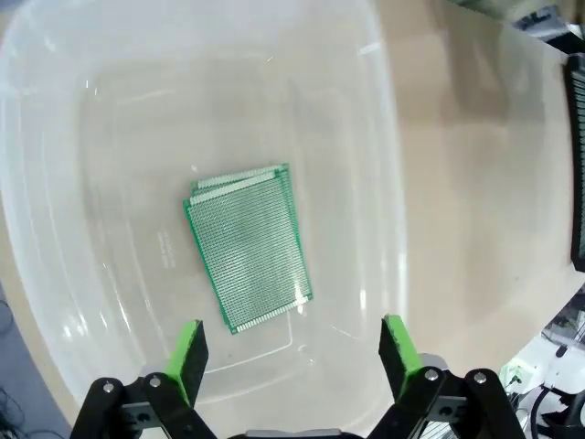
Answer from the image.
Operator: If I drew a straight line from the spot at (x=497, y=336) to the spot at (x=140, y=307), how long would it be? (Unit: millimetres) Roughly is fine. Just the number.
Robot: 522
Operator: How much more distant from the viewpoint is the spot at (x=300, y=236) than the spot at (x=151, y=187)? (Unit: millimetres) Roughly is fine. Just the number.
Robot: 52
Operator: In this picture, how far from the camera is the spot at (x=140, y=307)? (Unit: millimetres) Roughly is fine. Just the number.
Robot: 238
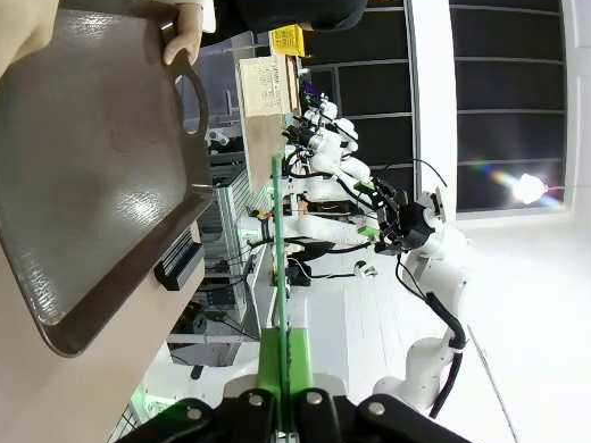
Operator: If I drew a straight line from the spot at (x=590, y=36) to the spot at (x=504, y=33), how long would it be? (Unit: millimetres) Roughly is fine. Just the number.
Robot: 1364
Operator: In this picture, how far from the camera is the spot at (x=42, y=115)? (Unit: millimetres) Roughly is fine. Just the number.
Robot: 293
